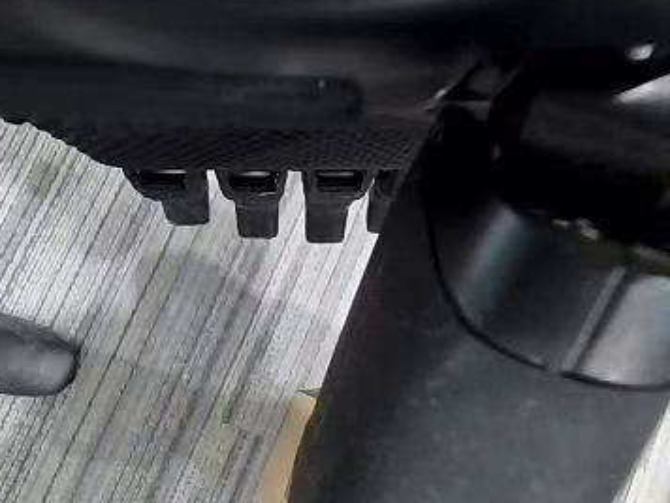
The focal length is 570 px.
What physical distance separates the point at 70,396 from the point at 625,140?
1.862 ft

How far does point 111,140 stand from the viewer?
101 millimetres

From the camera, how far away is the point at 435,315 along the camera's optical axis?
0.069m

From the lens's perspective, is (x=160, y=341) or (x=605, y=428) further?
(x=160, y=341)

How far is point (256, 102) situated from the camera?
0.068m

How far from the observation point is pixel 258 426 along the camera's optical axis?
0.609 meters

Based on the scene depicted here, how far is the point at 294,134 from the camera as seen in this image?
0.096 metres

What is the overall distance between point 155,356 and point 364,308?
1.736 ft

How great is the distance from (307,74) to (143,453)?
22.54 inches

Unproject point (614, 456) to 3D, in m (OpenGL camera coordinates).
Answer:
(0.034, -0.025, -0.072)

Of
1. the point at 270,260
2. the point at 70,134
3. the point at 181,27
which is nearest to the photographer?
the point at 181,27

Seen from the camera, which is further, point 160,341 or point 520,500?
point 160,341

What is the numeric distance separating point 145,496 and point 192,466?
0.053m

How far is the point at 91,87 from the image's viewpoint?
0.064 m

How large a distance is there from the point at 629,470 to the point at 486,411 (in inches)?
0.89

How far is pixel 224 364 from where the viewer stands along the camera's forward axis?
596 mm

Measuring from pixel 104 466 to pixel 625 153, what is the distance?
1.917 ft

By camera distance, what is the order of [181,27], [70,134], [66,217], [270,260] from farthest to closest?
[270,260] → [66,217] → [70,134] → [181,27]

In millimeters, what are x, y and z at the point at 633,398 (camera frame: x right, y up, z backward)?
(35, -17, -68)

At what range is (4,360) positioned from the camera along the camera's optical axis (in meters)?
0.489

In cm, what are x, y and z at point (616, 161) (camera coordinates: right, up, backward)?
(3.1, 1.0, -6.6)

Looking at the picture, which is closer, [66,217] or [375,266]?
[375,266]

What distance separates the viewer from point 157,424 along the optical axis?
56.3cm
